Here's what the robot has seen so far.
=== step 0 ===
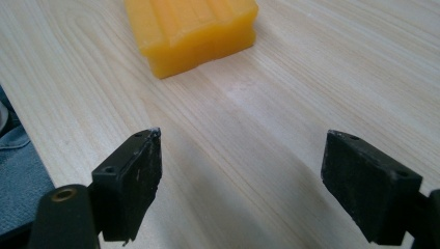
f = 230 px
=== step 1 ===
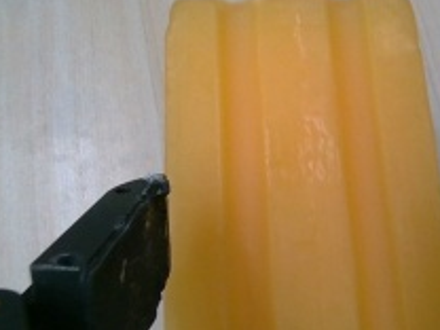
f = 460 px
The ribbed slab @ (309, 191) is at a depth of 0.114 metres.
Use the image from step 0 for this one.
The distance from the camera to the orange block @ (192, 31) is 0.125 metres.
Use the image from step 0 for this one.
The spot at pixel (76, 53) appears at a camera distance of 0.166 metres.
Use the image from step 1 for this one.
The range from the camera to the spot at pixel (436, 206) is 0.108 metres.
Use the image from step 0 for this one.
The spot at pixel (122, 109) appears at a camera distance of 0.143 metres.
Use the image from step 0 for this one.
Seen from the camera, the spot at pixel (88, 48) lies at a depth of 0.167 metres.
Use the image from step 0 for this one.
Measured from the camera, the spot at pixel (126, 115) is 0.141 metres away.
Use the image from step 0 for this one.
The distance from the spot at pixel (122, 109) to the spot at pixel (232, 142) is 0.073 metres.
